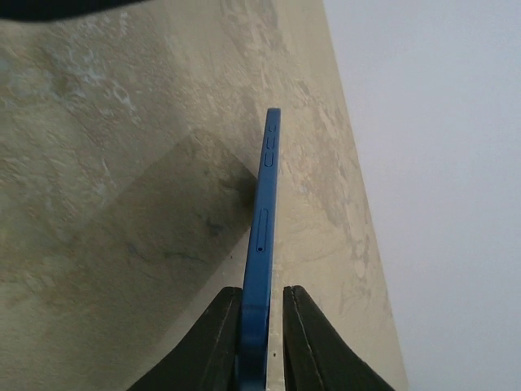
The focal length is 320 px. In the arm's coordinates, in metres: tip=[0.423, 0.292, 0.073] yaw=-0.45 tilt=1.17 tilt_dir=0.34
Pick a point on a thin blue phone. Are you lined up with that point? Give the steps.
Thin blue phone: at (252, 360)
Spot straight below the gripper: (135, 296)
Offset right in the picture ≈ -0.017 m (as if seen from straight overhead; perspective puts the point's pixel right of the landing spot)
Offset up in the picture ≈ -0.011 m
Picture right, in the arm's axes = (cos(yaw), sin(yaw)) = (cos(-0.45), sin(-0.45)) = (0.900, -0.435)
Picture up, in the arm's axes = (-sin(yaw), cos(yaw)) = (0.435, 0.900)
Move = offset right × picture right + offset up × picture up = -0.017 × (0.900, -0.435) + (-0.011) × (0.435, 0.900) = (-0.020, -0.003) m
Goal = tip + move = (0.423, 0.292) + (-0.020, -0.003) = (0.403, 0.289) m
Length of the move = √((-0.020)² + (-0.003)²) = 0.02022 m
Lined up (within 0.02 m)? 0.02022 ≥ 0.02, so no
